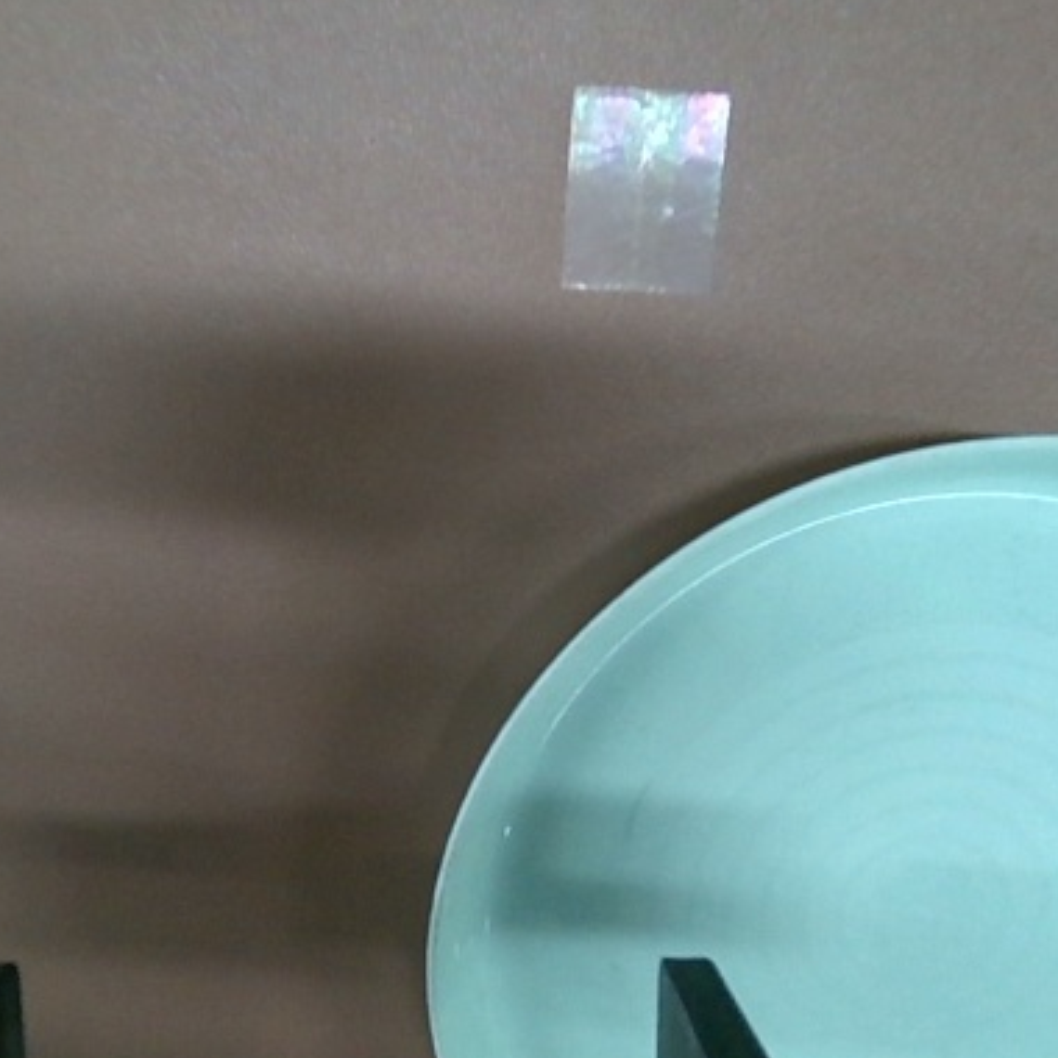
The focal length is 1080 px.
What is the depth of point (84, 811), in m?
0.198
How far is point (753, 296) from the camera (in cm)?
17.1
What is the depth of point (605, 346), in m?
0.173
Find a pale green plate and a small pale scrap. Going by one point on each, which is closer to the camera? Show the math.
Pale green plate: at (922, 753), depth ≈ 19.2 cm
Small pale scrap: at (644, 148), depth ≈ 16.5 cm
Comparison: 16.5 < 19.2
Answer: small pale scrap
